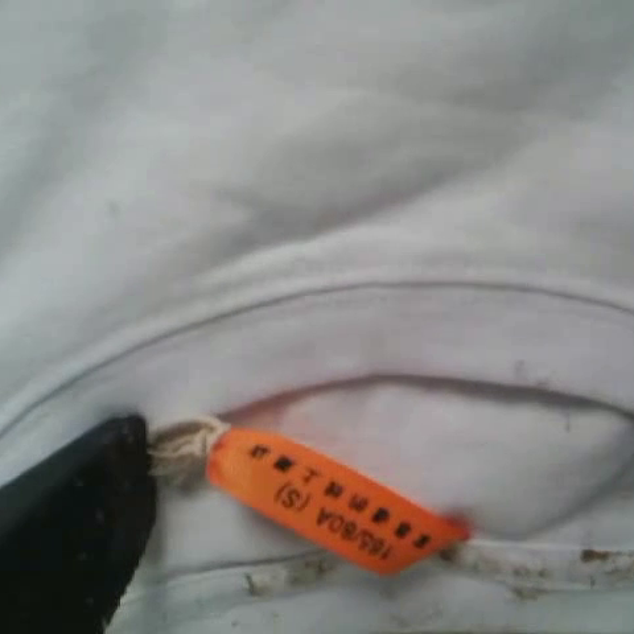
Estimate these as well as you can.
Can u tell how long the orange tag located at 328,499 is
1. 0.045 m 2. 0.027 m
1
